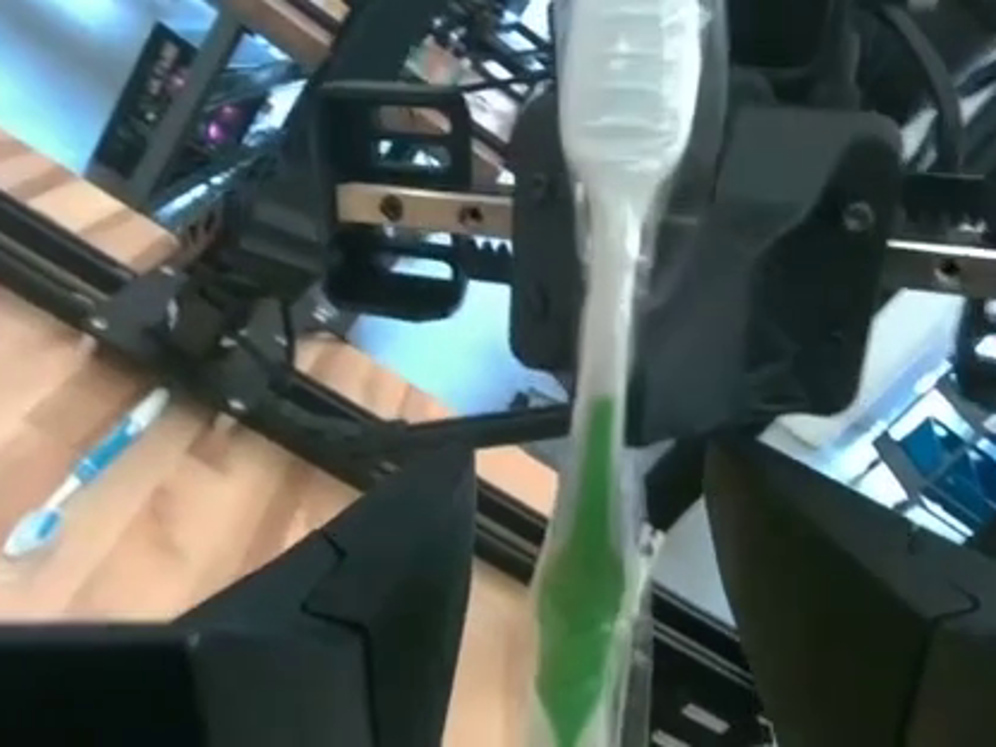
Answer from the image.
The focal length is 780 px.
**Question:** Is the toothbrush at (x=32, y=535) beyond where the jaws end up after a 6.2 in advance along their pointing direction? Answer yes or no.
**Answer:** Yes.

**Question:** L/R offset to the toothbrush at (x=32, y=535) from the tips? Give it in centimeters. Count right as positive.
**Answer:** -26.8

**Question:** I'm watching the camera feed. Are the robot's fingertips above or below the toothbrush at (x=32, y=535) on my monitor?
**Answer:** Above.

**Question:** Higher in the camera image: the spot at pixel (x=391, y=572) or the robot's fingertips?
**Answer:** The robot's fingertips.

